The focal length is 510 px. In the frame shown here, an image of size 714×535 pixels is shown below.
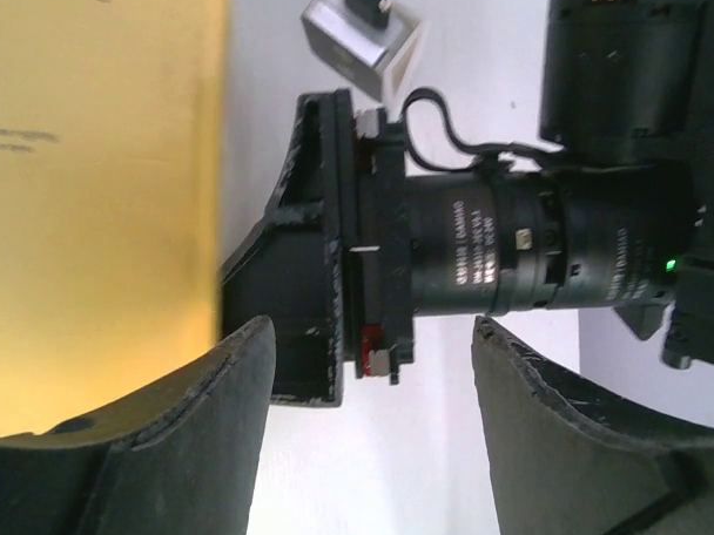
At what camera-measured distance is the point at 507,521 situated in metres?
0.106

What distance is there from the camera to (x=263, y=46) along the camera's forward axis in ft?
0.824

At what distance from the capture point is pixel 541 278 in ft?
0.566

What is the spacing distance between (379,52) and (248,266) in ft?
0.309

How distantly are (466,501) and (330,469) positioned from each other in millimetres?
163

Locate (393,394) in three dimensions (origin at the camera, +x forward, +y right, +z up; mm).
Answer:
(331, 25, -84)

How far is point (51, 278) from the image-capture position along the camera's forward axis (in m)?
0.188

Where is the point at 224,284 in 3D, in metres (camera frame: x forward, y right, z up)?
(0.177, -0.046, -0.006)

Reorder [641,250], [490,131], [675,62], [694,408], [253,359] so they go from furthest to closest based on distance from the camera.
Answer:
[694,408] → [490,131] → [641,250] → [675,62] → [253,359]

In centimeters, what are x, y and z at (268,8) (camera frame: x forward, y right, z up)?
(25.2, -4.4, 12.9)

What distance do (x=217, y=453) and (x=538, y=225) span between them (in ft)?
0.411

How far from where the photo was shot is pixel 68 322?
19.5 cm

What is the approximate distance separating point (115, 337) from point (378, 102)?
14.5cm

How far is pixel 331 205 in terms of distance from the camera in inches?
6.12

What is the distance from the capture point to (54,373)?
193 millimetres

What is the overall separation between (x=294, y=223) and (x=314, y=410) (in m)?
0.151

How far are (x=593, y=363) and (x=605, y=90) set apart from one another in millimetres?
528

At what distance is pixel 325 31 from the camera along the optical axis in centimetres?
19.0

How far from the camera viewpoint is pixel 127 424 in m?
0.074

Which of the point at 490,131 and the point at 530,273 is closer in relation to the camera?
the point at 530,273

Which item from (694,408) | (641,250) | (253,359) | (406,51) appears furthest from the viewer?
(694,408)

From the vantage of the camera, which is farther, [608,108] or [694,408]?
[694,408]

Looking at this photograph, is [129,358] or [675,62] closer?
[675,62]
